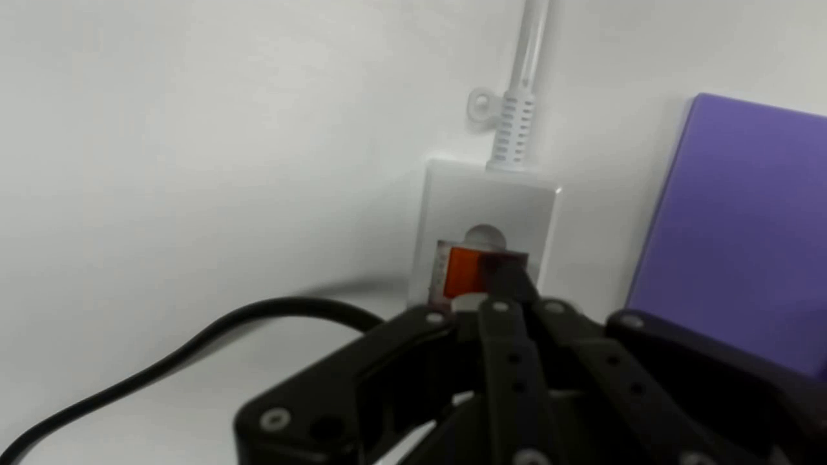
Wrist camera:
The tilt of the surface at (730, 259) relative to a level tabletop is 0°.
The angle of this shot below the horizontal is 77°.
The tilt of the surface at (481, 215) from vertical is 83°.
